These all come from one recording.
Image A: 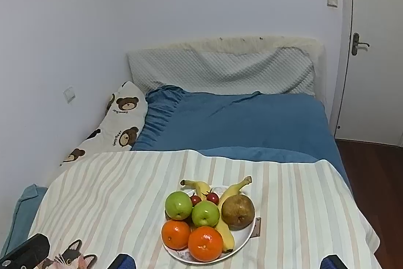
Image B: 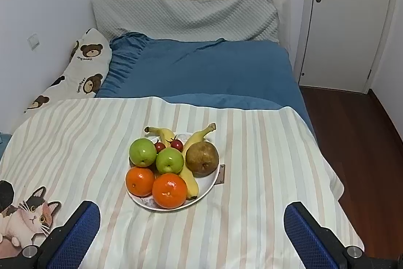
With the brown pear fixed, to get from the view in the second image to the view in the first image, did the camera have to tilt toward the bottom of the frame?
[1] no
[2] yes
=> 1
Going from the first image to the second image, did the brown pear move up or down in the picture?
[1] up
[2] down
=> 1
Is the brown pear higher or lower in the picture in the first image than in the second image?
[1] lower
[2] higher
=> 1
